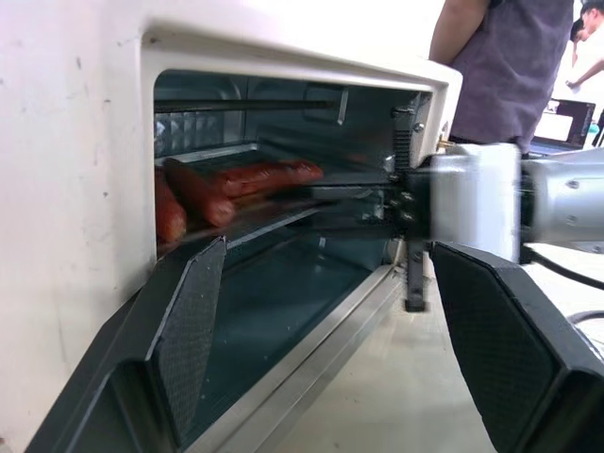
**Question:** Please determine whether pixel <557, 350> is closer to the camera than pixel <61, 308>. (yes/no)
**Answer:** Yes

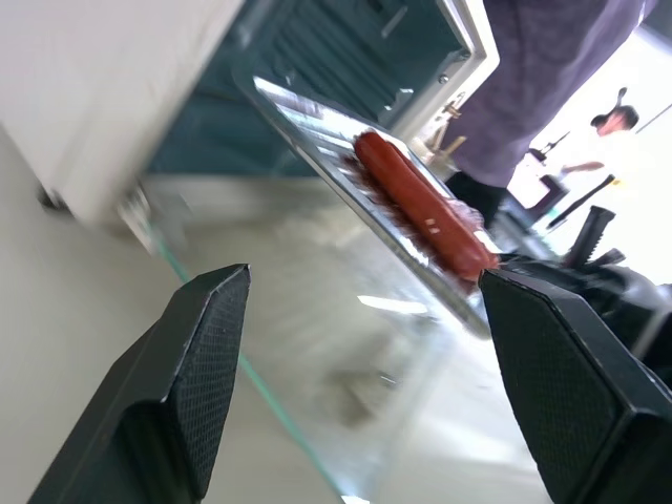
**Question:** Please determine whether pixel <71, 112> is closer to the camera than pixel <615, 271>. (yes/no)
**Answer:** Yes

